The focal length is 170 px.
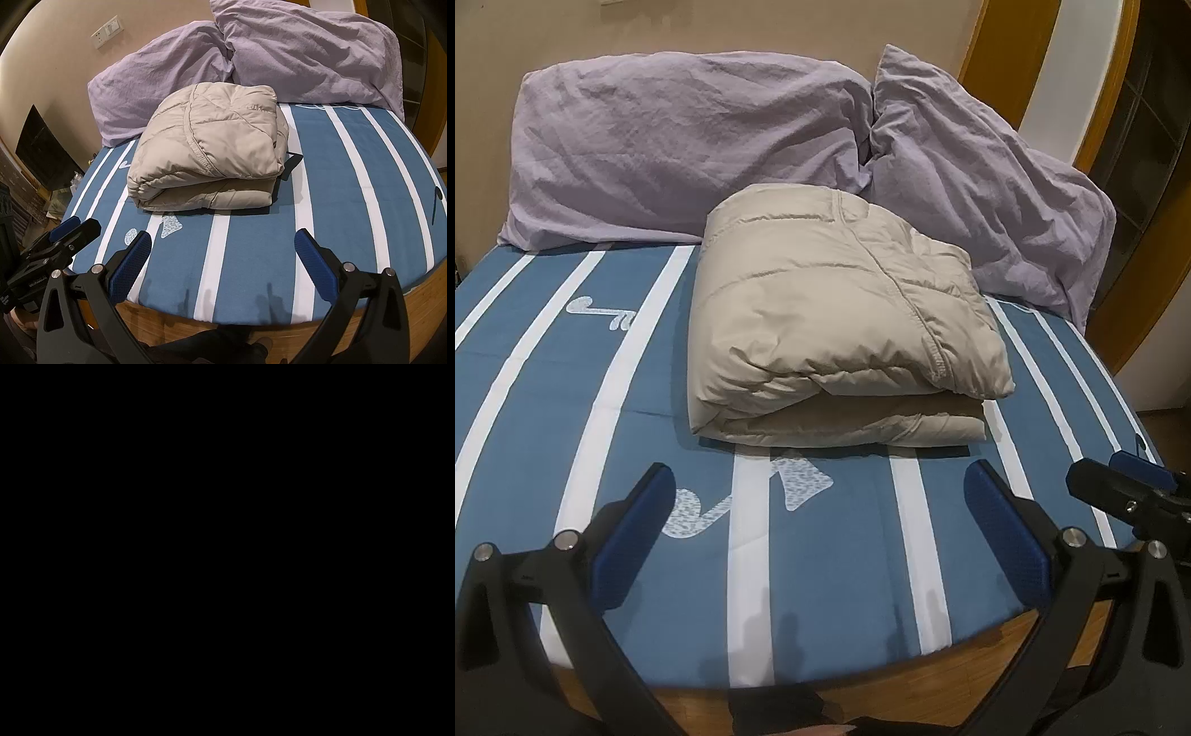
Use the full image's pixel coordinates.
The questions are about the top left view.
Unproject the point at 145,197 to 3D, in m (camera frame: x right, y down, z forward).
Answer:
(-0.133, 0.026, 0.265)

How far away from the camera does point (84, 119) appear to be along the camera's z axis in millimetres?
708

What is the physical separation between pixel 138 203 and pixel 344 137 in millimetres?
444

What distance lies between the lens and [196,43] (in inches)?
14.90

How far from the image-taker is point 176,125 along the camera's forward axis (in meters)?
0.255

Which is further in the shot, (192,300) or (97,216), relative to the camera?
(97,216)

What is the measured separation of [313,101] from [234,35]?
0.985 ft

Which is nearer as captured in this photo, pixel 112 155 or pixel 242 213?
pixel 242 213

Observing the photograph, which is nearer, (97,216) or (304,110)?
(97,216)

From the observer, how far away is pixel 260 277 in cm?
18.3

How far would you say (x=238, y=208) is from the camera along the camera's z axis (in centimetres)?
24.2

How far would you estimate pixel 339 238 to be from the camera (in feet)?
0.591

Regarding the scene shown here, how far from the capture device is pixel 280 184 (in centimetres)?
26.6

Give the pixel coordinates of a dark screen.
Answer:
(42, 148)

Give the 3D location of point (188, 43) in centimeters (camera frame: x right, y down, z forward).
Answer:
(-10.8, -40.3, 37.3)

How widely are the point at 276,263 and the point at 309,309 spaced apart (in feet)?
0.244

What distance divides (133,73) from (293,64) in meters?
0.484

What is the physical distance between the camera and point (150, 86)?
1.456ft
